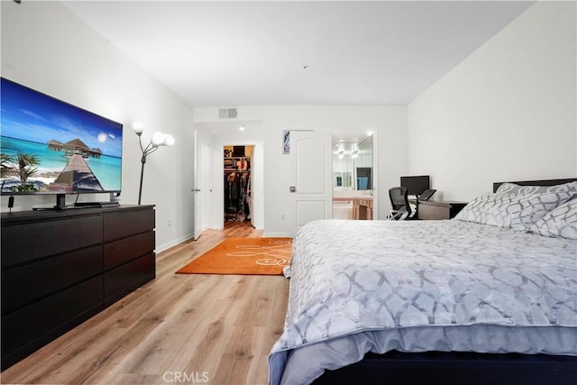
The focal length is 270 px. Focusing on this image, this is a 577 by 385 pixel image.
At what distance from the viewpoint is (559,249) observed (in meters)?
1.22

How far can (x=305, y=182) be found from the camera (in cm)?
537

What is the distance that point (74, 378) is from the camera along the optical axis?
1.31 m

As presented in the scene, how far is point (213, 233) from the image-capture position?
598 cm

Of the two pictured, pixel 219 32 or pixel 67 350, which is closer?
pixel 67 350

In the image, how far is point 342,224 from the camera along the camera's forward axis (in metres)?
2.27

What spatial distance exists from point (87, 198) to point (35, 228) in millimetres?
1183

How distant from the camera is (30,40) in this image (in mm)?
2098

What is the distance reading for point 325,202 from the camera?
5.38 meters

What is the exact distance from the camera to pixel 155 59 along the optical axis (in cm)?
338

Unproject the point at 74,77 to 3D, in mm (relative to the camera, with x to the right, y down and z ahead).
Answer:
(-1978, -1058, 2523)

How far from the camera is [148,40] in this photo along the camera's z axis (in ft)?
9.65

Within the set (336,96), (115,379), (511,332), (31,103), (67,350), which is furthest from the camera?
(336,96)

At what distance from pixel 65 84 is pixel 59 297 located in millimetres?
1852

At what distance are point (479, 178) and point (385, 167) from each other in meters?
2.14

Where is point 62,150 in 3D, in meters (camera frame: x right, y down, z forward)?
(-1.75, -0.33, 2.12)

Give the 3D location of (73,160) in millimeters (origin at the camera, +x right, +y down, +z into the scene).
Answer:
(-1728, -261, 2195)

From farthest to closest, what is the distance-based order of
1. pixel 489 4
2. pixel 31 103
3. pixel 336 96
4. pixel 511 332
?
pixel 336 96
pixel 489 4
pixel 31 103
pixel 511 332

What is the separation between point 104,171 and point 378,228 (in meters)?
2.51

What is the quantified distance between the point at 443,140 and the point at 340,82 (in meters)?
1.75

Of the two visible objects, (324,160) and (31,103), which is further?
(324,160)

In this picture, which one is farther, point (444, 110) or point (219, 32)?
point (444, 110)

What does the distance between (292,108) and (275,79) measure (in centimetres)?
132
